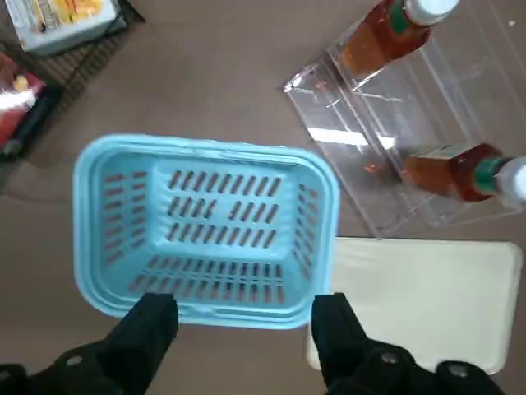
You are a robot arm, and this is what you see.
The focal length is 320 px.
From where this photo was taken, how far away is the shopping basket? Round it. 23 inches
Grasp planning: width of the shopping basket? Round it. 13 inches
